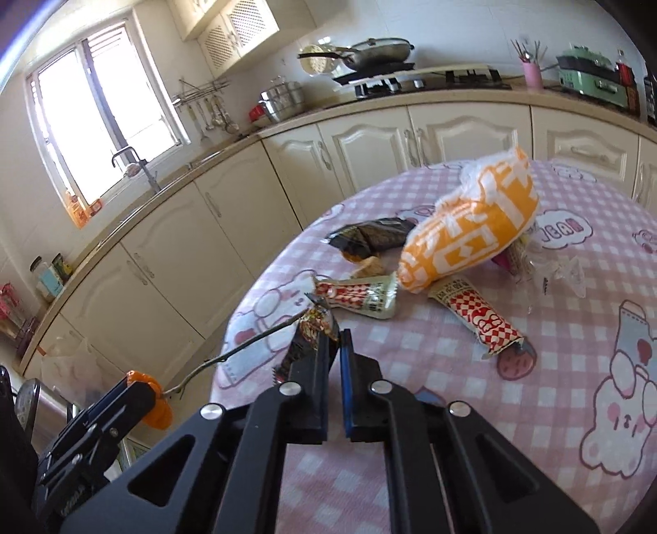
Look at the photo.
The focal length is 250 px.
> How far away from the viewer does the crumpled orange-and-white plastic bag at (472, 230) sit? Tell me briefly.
The crumpled orange-and-white plastic bag at (472, 230) sits about 13.7 centimeters away.
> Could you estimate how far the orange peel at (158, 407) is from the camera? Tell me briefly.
It's about 11.0 centimeters away.
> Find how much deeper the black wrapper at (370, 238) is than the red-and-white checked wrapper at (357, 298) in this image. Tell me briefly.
Around 3.6 centimeters, I think.
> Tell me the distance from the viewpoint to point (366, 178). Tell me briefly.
About 99.8 centimeters from the camera.
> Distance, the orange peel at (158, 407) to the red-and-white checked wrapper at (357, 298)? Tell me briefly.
That's roughly 15.7 centimeters.
